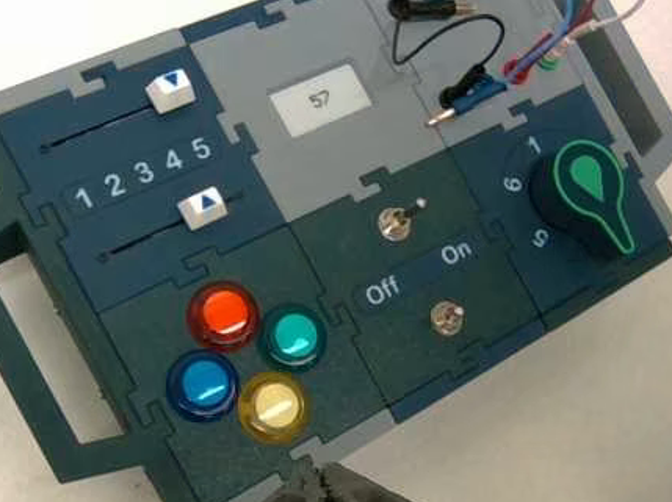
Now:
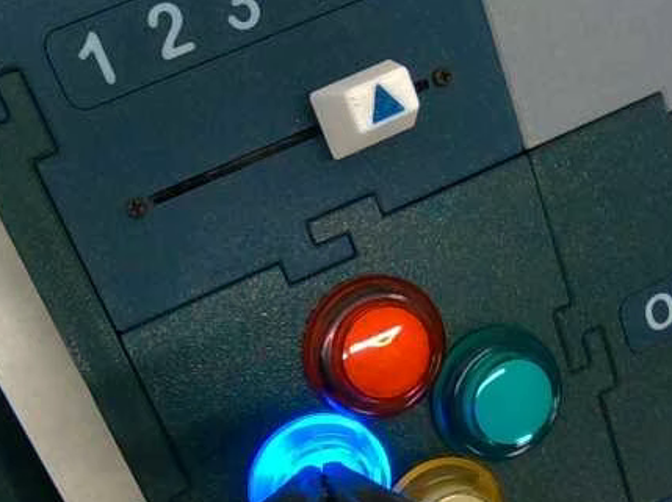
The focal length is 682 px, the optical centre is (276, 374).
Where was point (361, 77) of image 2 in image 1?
[197, 194]
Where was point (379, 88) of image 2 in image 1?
[204, 195]
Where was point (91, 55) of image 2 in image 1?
[81, 196]
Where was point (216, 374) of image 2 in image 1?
[145, 331]
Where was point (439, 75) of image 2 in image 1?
[238, 195]
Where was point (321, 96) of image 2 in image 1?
[181, 204]
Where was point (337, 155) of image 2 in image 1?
[192, 229]
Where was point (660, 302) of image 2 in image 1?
[374, 290]
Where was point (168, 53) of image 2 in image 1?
[114, 194]
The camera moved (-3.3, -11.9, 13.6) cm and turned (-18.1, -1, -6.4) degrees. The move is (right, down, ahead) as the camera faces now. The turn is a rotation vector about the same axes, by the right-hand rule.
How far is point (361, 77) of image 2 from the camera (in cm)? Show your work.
In image 1: (197, 194)
Lens distortion: small
Without the rotation = (197, 194) rotated by (18.1, 1, 6.4) degrees = (235, -75)
Shift in y = -75 - 77 = -152 px
Pixels from centre = -75 - 374 = -449 px
Depth = (focal length * move down - pixels from centre * move ahead) / shift = (682 * (-11.9) - (-449) * 13.6) / (-152) = (-8115.8 - (-6106.4)) / (-152) = -2009.4 / (-152) = 13.2 cm
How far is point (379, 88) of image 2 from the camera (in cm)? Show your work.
In image 1: (204, 195)
Lens distortion: small
Without the rotation = (204, 195) rotated by (18.1, 1, 6.4) degrees = (243, -73)
Shift in y = -73 - 88 = -161 px
Pixels from centre = -73 - 374 = -447 px
Depth = (focal length * move down - pixels from centre * move ahead) / shift = (682 * (-11.9) - (-447) * 13.6) / (-161) = (-8115.8 - (-6079.2)) / (-161) = -2036.6 / (-161) = 12.6 cm
